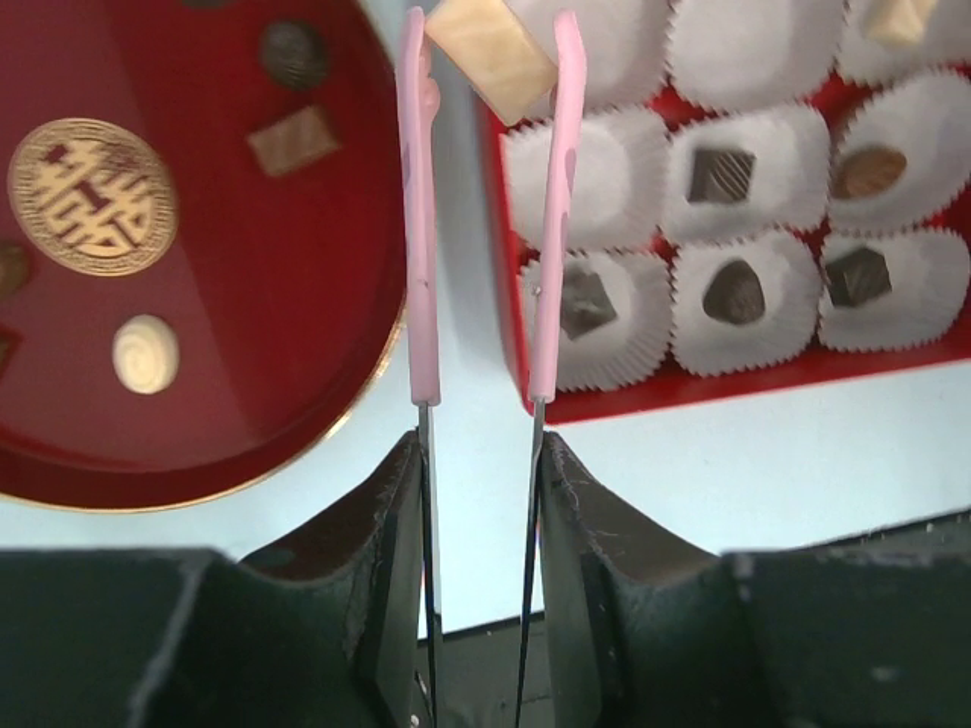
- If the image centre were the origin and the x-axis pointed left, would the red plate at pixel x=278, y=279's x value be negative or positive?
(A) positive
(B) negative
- (A)
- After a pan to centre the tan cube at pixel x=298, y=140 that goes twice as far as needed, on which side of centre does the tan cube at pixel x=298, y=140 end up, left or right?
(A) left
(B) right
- (B)
